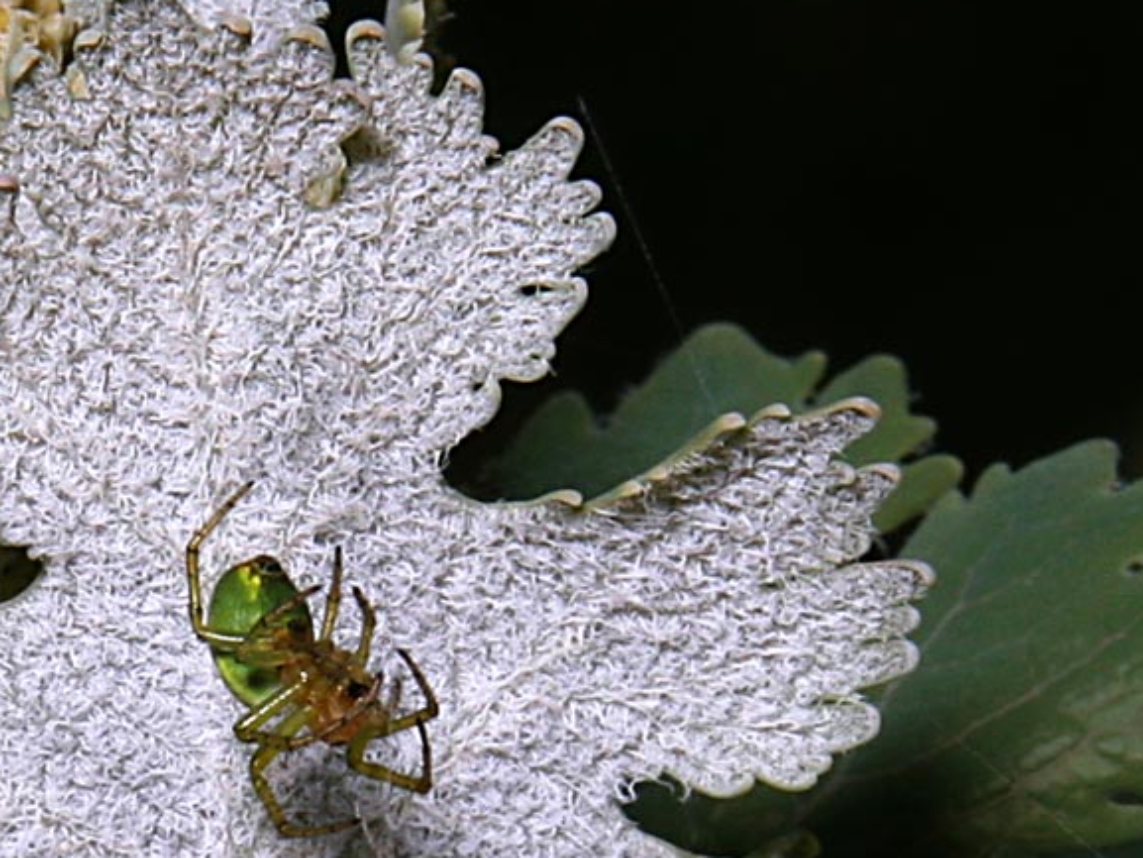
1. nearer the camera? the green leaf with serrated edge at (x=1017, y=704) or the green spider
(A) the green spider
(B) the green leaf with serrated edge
(A) the green spider
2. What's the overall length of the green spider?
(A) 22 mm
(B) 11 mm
(B) 11 mm
